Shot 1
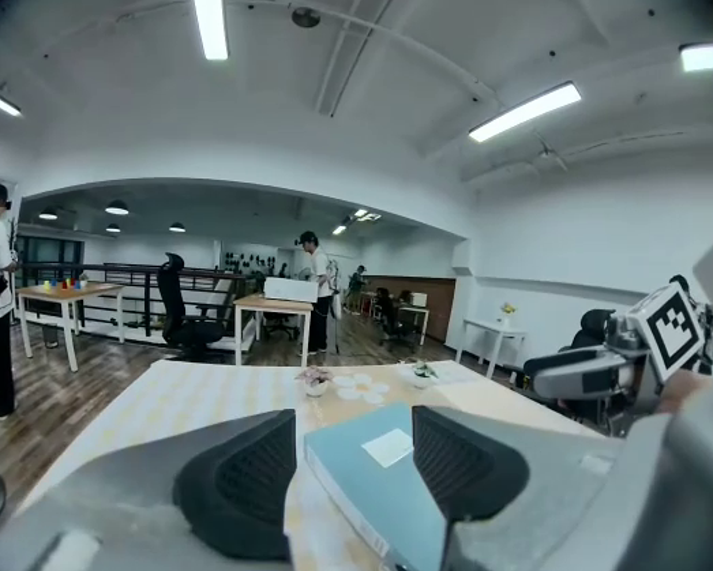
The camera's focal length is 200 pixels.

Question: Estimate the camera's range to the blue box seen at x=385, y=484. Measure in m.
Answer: 0.19 m.

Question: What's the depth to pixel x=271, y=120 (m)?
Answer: 2.20 m.

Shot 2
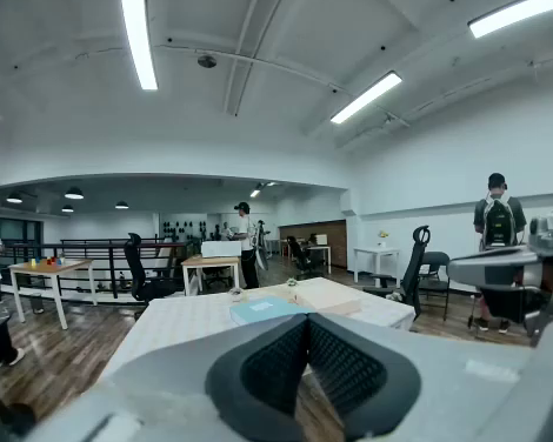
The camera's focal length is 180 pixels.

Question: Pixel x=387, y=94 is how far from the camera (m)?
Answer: 2.06 m.

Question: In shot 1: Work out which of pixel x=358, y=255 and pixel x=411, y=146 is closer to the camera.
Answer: Pixel x=411, y=146.

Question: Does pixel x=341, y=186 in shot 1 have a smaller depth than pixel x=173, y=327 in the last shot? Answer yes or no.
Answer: No.

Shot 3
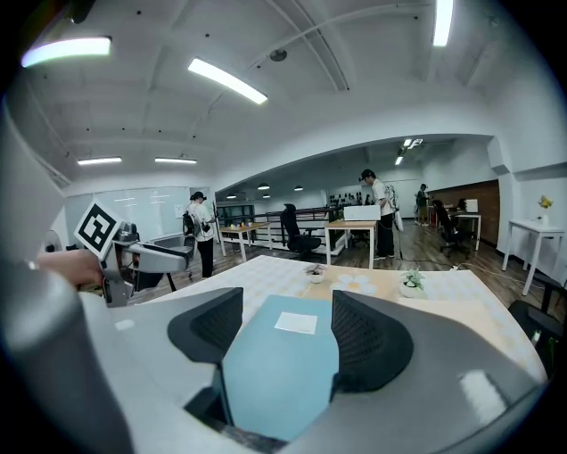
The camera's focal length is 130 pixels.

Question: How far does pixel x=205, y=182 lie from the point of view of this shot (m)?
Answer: 4.73 m.

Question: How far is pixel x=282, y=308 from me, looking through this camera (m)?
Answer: 0.32 m.

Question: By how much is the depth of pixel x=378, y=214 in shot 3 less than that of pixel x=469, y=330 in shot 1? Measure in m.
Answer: 1.52 m.

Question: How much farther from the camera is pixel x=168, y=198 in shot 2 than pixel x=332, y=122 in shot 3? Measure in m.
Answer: 3.41 m.

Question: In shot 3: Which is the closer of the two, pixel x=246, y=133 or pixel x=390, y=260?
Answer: Pixel x=390, y=260.

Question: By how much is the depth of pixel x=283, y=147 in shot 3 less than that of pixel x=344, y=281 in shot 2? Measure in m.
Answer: 0.55 m.

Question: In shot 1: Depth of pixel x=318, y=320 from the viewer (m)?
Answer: 2.63 m.

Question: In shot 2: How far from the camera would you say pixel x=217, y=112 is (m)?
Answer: 2.98 m.

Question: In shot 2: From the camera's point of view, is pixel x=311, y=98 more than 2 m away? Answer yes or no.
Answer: Yes.

